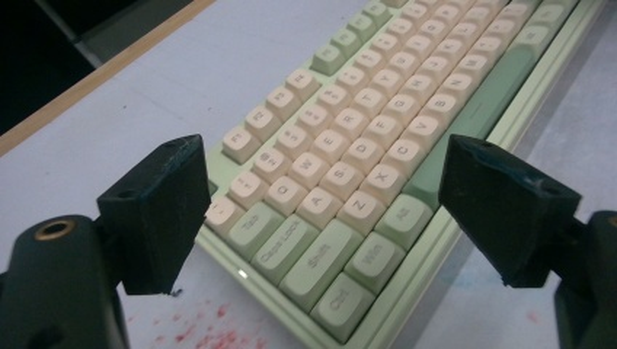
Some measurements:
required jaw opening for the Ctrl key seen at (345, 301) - 1.6 cm
